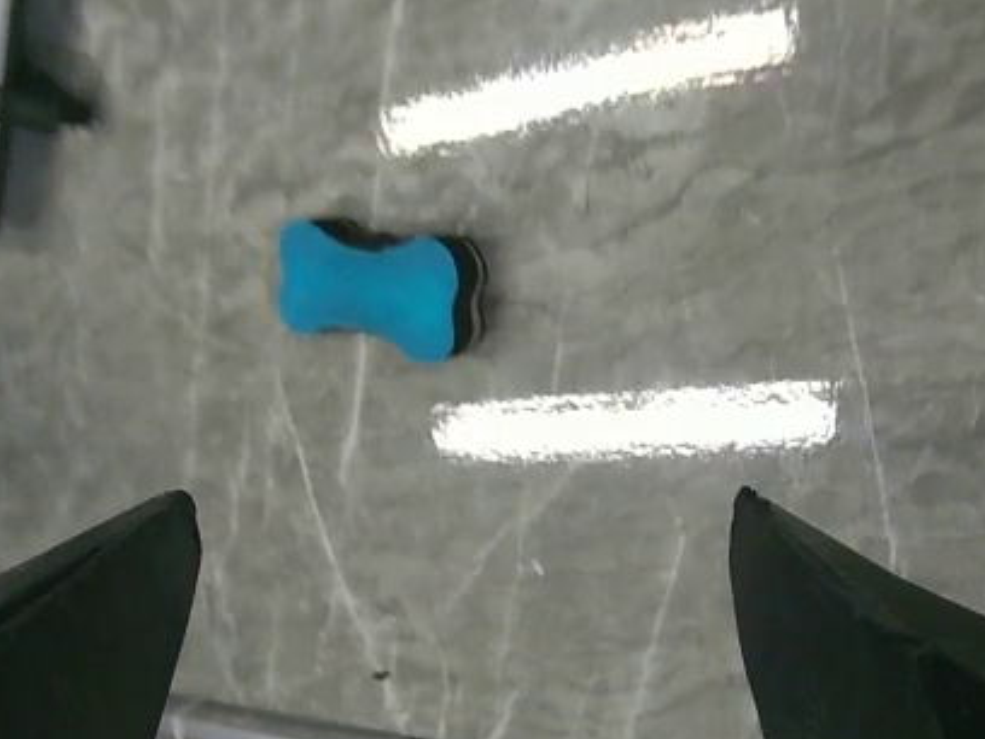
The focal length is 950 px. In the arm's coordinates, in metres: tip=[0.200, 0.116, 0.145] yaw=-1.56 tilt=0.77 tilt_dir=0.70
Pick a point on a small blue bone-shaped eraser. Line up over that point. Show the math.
Small blue bone-shaped eraser: at (406, 291)
Going straight down, the gripper lands at: (747, 332)
Offset right in the image ≈ -0.099 m
Offset up in the image ≈ 0.005 m
Image right, in the arm's axes = (cos(yaw), sin(yaw)) = (cos(-1.56), sin(-1.56)) = (0.011, -1.000)
Image up, in the arm's axes = (-sin(yaw), cos(yaw)) = (1.000, 0.011)
Move = offset right * image right + offset up * image up = -0.099 * (0.011, -1.000) + 0.005 * (1.000, 0.011) = (0.004, 0.099) m
Target = tip + move = (0.200, 0.116) + (0.004, 0.099) = (0.204, 0.215) m
Length of the move = sqrt(0.004^2 + 0.099^2) = 0.099 m
Already lined up (within 0.02 m)? 0.099 >= 0.02, so no
